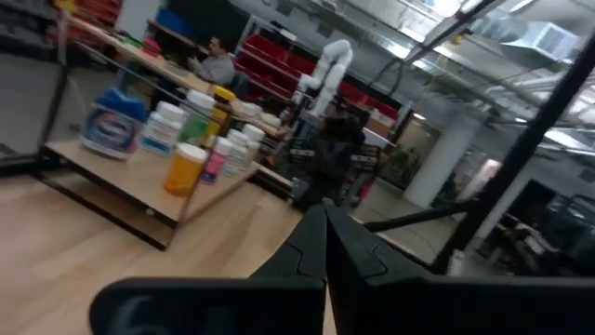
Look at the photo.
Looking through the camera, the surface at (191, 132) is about 23.0 inches away.
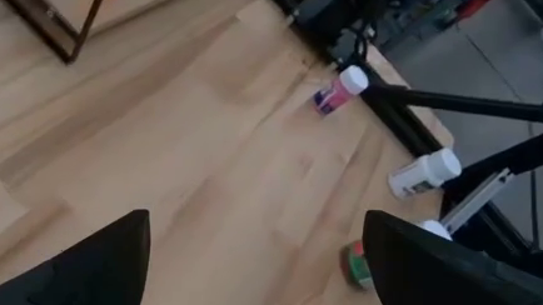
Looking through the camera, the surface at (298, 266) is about 18.3 inches away.
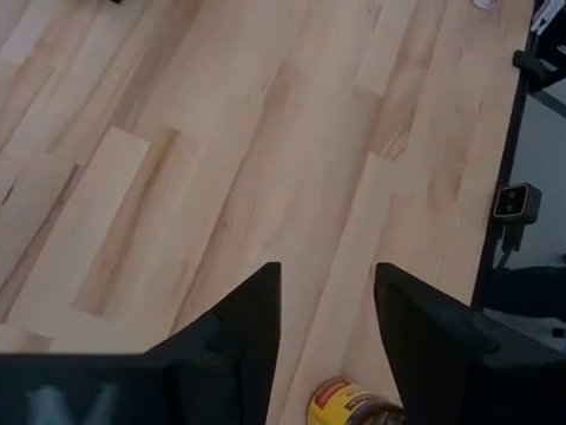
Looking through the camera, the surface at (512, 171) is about 21.0 inches away.
